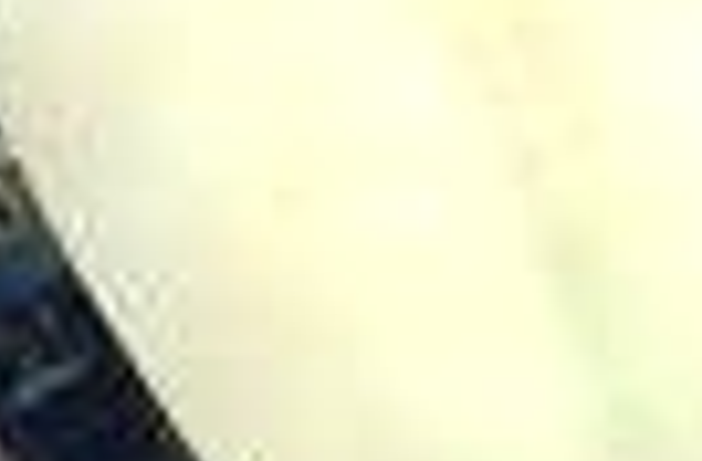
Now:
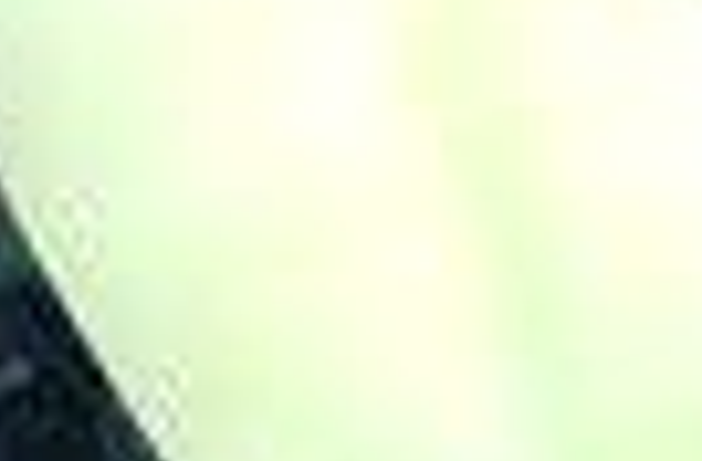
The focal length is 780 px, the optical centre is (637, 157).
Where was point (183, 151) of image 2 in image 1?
[175, 108]
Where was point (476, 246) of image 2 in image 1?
[479, 189]
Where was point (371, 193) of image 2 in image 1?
[364, 136]
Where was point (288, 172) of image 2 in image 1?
[277, 120]
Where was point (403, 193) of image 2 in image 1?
[397, 132]
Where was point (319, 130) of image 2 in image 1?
[306, 67]
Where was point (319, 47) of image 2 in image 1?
out of view
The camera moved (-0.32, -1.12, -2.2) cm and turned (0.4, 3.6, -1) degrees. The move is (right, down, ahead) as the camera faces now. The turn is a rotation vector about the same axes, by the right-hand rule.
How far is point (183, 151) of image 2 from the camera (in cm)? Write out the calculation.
Match in image 1: (175, 108)
Lens distortion: too large to triangulate
Depth by eye ≈ 18.5 cm
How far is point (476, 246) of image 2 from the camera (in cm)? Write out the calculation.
Match in image 1: (479, 189)
Lens distortion: small
Corrected for the turn = (479, 189) rotated by (-0.4, -3.6, 1) degrees = (427, 192)
Shift in y = 192 - 246 = -54 px
Pixels from centre = 192 - 157 = 35 px
Depth = (focal length · move down - pixels from centre · move ahead) / shift = (780 · (-1.12) - 35 · (-2.2)) / (-54) = (-873.6 - (-77)) / (-54) = -796.6 / (-54) = 14.8 cm
